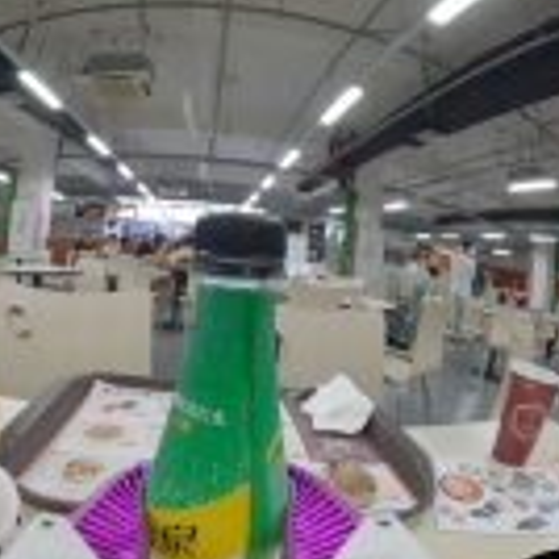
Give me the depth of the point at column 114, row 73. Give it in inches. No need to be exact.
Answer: About 122in.
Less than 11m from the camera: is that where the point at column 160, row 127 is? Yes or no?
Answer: Yes.
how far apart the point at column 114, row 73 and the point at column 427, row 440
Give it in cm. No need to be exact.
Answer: About 406cm.
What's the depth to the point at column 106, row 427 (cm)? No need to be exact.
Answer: About 34cm.
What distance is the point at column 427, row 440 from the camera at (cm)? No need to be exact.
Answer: About 43cm.
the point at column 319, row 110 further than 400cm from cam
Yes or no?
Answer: Yes.
